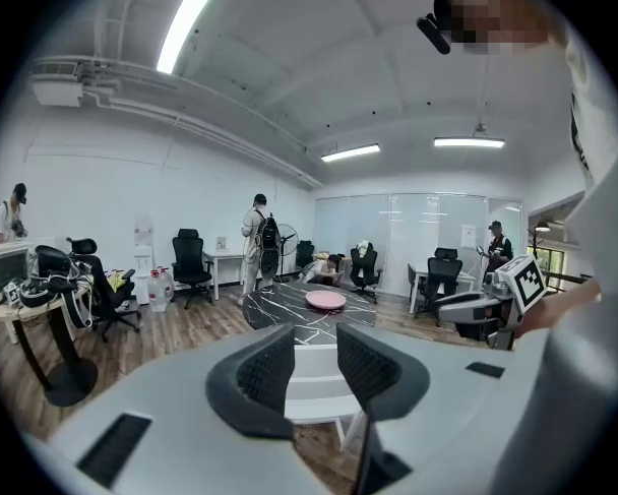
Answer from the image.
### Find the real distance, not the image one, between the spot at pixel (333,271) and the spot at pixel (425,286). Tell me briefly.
That's roughly 1.55m.

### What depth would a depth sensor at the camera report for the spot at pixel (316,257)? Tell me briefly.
Roughly 3.42m.

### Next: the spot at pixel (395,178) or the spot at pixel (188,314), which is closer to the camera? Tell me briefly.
It's the spot at pixel (188,314).

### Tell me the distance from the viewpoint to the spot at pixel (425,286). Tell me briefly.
About 2.01m from the camera.

